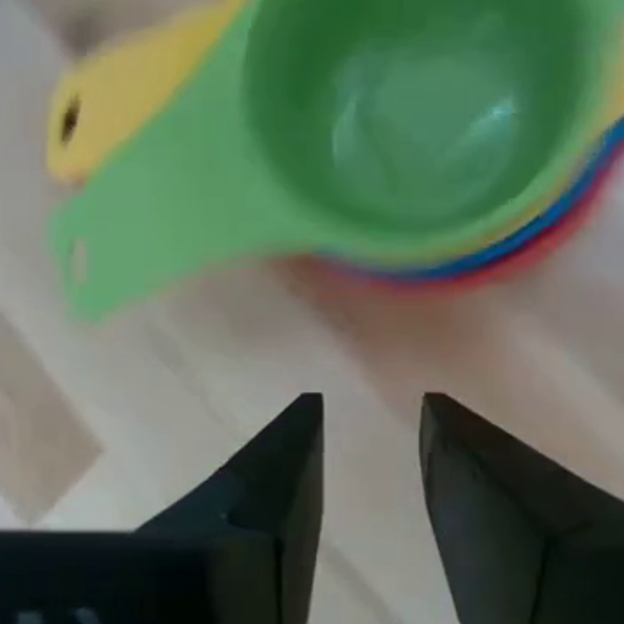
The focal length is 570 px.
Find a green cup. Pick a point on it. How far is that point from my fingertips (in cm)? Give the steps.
Where the fingertips would meet: at (377, 420), depth: about 10.9 cm
Green cup: at (334, 80), depth: about 13.5 cm
Ahead = object depth - fingertip depth = 13.5 - 10.9 = 2.6 cm
Right of the fingertips: about -0.7 cm
Down from the fingertips: about -7.6 cm
Total distance = sqrt(ahead^2 + right^2 + down^2) = sqrt(2.6^2 + (-0.7)^2 + (-7.6)^2) = 8.1 cm
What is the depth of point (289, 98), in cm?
12.5
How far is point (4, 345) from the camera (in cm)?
21.2
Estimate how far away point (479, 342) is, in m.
0.162
